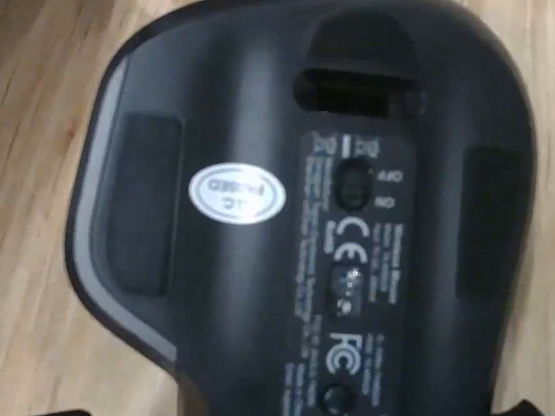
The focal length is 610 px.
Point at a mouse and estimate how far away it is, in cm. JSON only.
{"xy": [302, 284], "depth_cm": 10.1}
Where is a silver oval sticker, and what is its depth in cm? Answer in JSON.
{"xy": [234, 195], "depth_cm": 10.2}
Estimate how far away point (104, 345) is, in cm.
15.3
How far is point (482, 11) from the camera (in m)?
0.158
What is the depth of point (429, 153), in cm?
10.3
